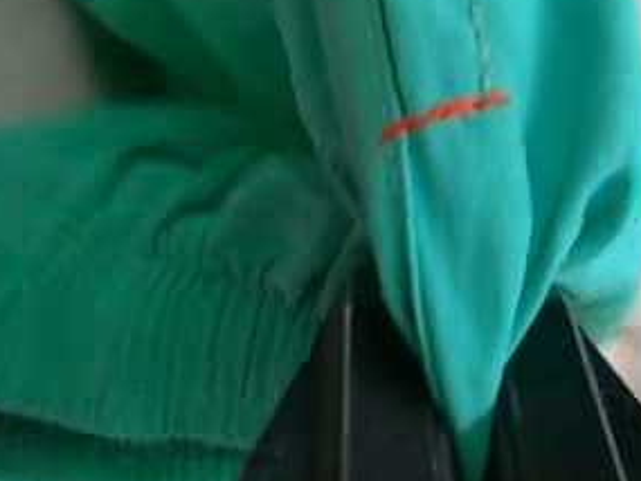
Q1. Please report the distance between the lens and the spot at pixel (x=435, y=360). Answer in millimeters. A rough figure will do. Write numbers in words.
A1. sixty-seven millimetres

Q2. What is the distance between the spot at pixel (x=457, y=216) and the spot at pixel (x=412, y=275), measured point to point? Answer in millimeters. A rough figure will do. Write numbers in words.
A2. six millimetres

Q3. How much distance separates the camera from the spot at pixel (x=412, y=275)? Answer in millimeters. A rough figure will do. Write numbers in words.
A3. sixty-eight millimetres

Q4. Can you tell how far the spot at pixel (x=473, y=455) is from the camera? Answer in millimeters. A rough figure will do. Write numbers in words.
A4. sixty-seven millimetres

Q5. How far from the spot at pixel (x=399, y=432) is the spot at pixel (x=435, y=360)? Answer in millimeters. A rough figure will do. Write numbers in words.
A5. six millimetres

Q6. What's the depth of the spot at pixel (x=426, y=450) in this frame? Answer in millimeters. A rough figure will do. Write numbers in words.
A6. sixty-three millimetres

